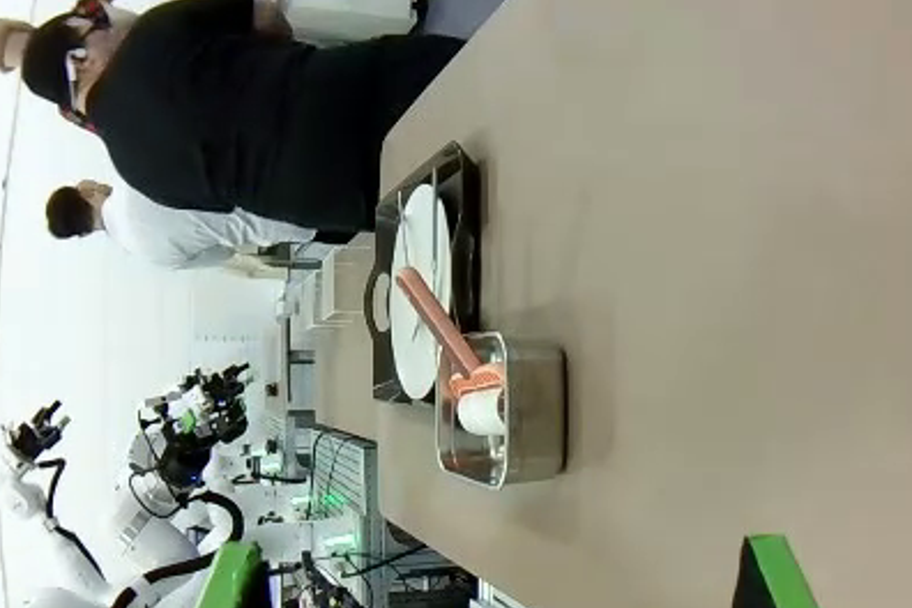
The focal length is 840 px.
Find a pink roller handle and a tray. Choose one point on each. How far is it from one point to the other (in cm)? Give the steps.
Pink roller handle: at (408, 277), depth ≈ 71.5 cm
Tray: at (459, 180), depth ≈ 85.1 cm
Offset in the image plane ≈ 11.5 cm
Depth offset = 85.1 − 71.5 = 13.6 cm
Straight-line distance = √(offset in the image plane² + depth offset²) = √(11.5² + 13.6²) = 17.8 cm
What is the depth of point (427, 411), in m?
1.01
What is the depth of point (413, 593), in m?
2.17
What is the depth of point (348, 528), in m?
2.15
